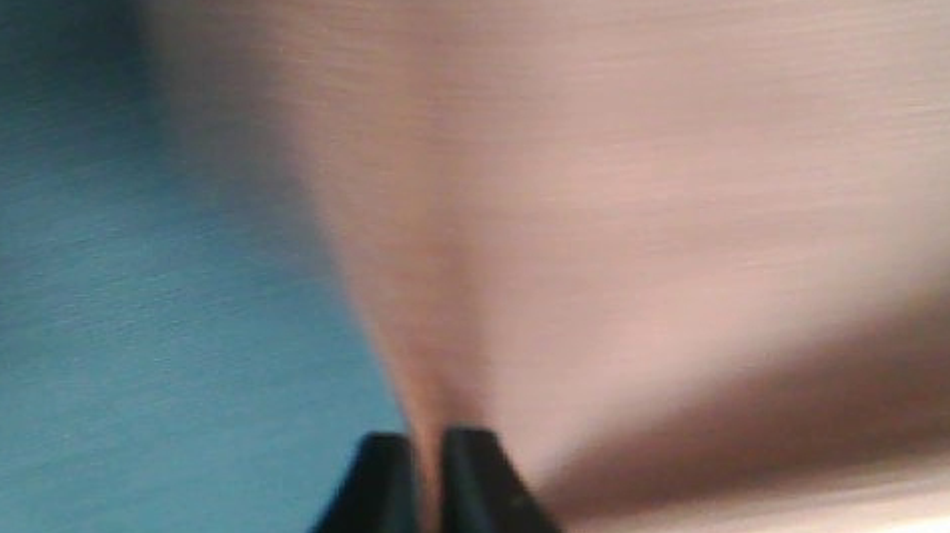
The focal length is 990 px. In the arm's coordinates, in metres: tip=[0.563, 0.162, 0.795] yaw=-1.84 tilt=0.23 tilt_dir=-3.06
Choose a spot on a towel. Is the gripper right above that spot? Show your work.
Towel: pixel (628, 109)
Where the gripper would land: (393, 256)
Error right in the picture ~ 0.036 m
Error up in the picture ~ 0.027 m
Picture right, in the arm's axes = (cos(yaw), sin(yaw)) = (cos(-1.84), sin(-1.84)) = (-0.266, -0.964)
Picture up, in the arm's axes = (-sin(yaw), cos(yaw)) = (0.964, -0.266)
Move = error right * picture right + error up * picture up = 0.036 * (-0.266, -0.964) + 0.027 * (0.964, -0.266) = (0.016, -0.042) m
Goal = tip + move = (0.563, 0.162) + (0.016, -0.042) = (0.579, 0.120) m
Distance to move = sqrt(0.016**2 + (-0.042)**2) = 0.045 m
Lined up (within 0.02 m)? 0.045 >= 0.02, so no
